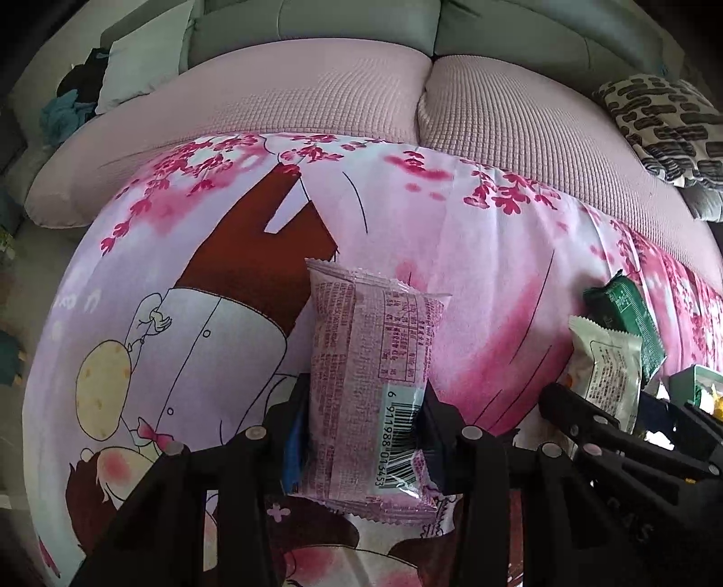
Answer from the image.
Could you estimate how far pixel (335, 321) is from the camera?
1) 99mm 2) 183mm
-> 1) 99mm
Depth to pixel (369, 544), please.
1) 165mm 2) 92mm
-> 2) 92mm
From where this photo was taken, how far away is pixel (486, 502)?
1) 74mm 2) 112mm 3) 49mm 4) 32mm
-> 3) 49mm
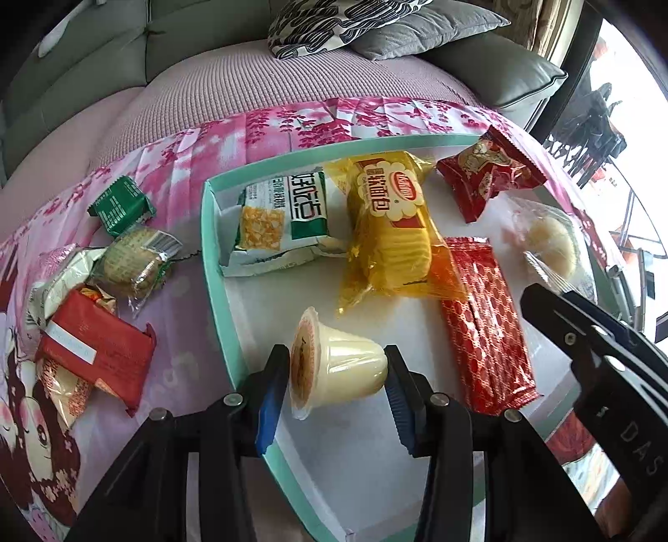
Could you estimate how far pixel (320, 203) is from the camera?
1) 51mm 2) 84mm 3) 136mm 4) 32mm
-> 3) 136mm
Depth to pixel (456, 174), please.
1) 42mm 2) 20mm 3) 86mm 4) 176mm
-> 4) 176mm
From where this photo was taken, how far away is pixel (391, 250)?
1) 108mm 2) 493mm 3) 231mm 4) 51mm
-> 1) 108mm
